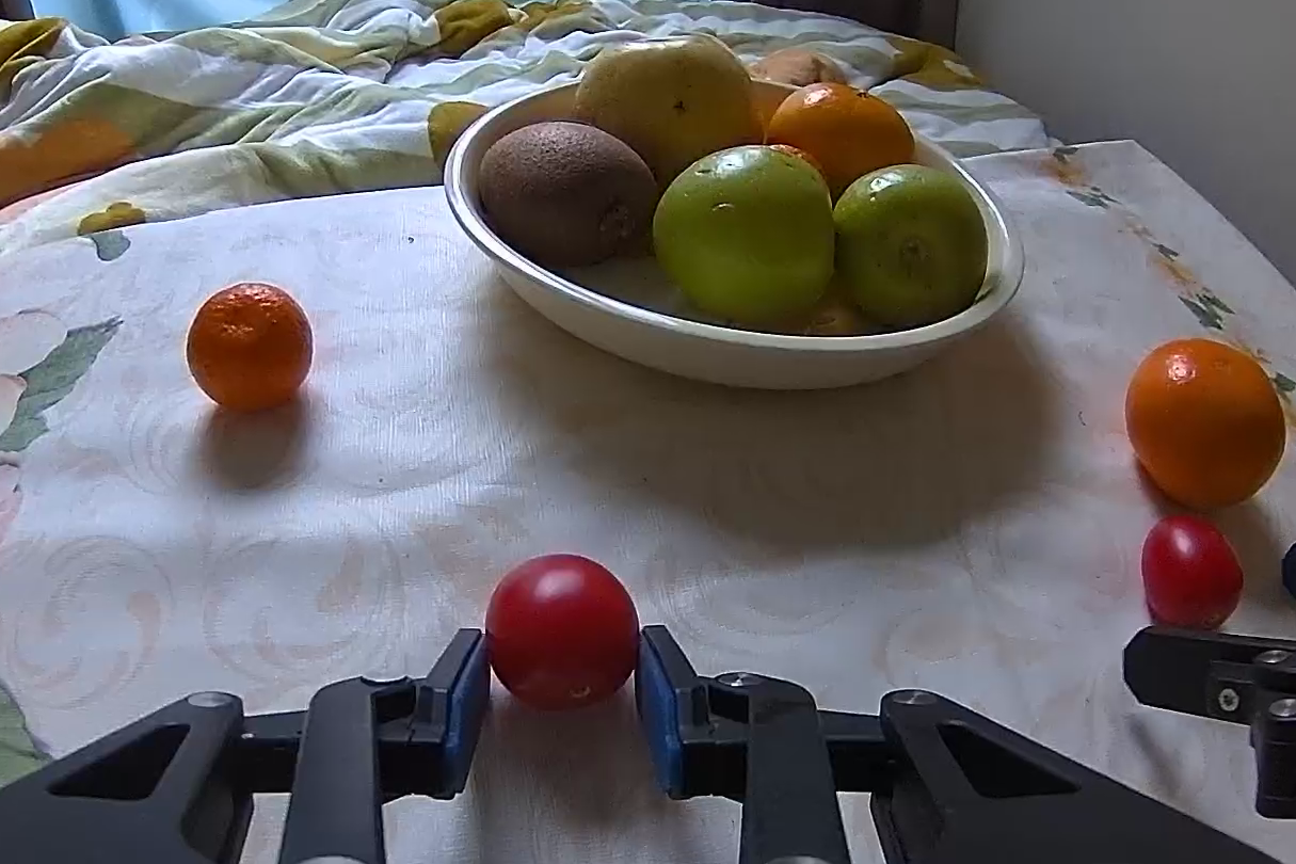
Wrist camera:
Pushing the small mandarin to the round red tomato seen at (564, 630) moves it, in depth from the camera, closer
The cream bowl seen at (778, 364) is offset from the small mandarin seen at (250, 345), in the camera's directions, by 0.139 metres to the right, 0.007 metres down and 0.008 metres back.
Left/right direction to push the cream bowl seen at (778, 364) to the round red tomato seen at (564, 630): left.
